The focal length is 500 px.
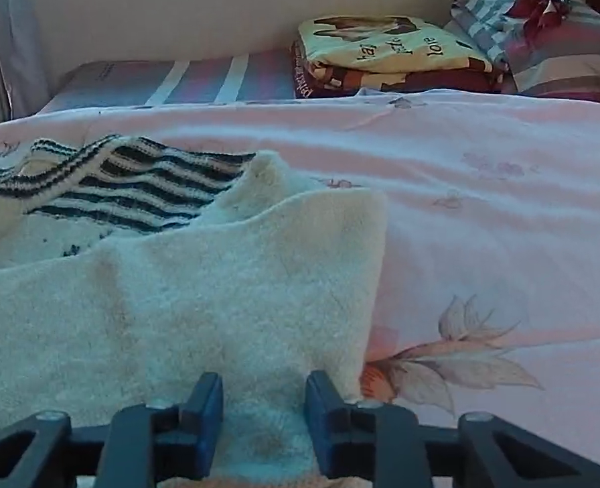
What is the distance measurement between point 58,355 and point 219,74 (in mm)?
1451

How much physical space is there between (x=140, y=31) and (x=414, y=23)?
97.4 centimetres

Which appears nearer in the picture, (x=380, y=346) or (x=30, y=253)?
(x=380, y=346)

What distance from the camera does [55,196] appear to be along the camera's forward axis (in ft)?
0.969

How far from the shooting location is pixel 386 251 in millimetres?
243

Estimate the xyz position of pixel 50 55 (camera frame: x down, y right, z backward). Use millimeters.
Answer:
(-753, -963, -1686)

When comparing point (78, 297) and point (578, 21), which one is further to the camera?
point (578, 21)

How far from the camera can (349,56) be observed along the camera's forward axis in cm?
117.4

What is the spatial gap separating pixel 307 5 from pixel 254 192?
5.288 ft

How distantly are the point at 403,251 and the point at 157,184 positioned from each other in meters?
0.154

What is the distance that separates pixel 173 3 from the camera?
162.8 cm

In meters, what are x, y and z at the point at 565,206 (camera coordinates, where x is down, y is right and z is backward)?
(-0.025, 0.166, -0.280)

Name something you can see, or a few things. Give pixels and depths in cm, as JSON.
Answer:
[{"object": "folded sleeve", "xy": [159, 323], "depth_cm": 19.7}, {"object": "folded blanket", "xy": [387, 47], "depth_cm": 122.7}]

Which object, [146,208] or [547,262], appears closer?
[547,262]

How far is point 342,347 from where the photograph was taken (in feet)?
0.597

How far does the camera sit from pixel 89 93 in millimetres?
1454

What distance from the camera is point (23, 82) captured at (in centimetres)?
160.4

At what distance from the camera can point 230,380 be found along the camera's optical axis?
161mm
